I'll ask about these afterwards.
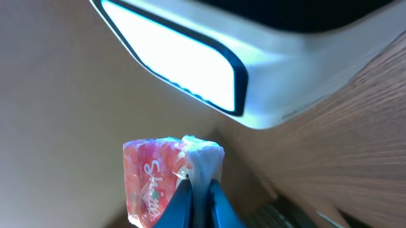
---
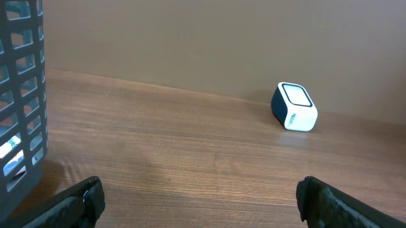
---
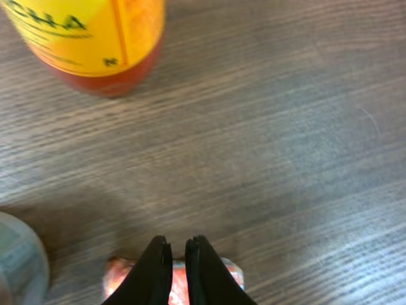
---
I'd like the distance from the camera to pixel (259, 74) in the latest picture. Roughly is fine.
178 mm.
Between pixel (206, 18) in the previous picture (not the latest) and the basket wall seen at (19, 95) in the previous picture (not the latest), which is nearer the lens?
The basket wall seen at (19, 95) in the previous picture (not the latest).
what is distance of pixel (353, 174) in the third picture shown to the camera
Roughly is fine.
189 mm.
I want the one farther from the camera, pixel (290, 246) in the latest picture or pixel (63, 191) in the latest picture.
Pixel (290, 246) in the latest picture.
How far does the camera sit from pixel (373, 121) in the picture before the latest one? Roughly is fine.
710 mm.
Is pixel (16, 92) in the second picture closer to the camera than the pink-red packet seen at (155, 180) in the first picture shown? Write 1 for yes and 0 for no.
0
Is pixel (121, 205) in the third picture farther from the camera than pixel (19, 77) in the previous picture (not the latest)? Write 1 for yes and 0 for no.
0
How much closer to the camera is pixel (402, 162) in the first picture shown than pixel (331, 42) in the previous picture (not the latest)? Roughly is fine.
448 mm.
